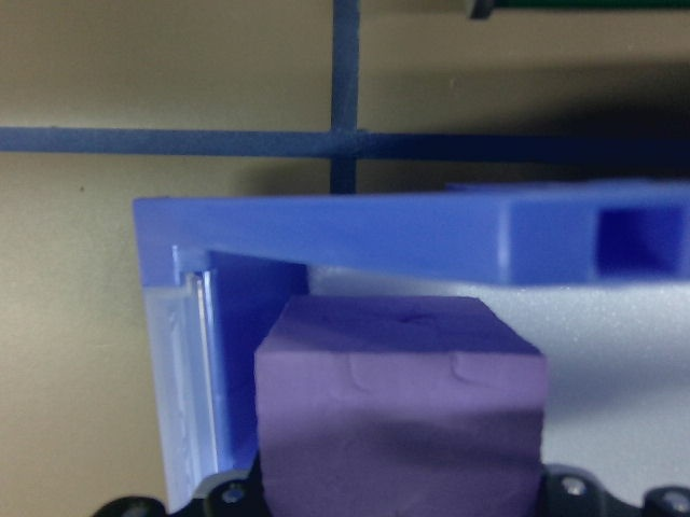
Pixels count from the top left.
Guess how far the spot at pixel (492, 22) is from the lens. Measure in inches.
~7.2 in
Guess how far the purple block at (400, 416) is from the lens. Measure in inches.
~3.7 in
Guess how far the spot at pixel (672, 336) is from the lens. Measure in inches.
~6.7 in
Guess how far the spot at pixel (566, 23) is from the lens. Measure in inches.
~7.2 in
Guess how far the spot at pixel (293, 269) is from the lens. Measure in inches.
~6.8 in
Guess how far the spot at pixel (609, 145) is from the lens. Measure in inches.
~7.4 in
